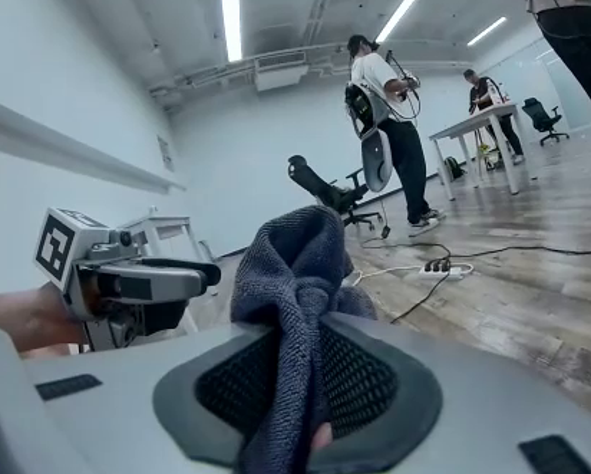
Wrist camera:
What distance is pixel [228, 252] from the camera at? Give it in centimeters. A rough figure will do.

383 centimeters or so.

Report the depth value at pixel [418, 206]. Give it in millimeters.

Estimated at 1571 millimeters.

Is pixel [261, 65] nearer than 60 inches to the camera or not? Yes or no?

no

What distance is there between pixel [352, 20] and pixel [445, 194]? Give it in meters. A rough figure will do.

Best guess: 3.10 meters.

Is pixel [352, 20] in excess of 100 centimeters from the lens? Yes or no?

yes

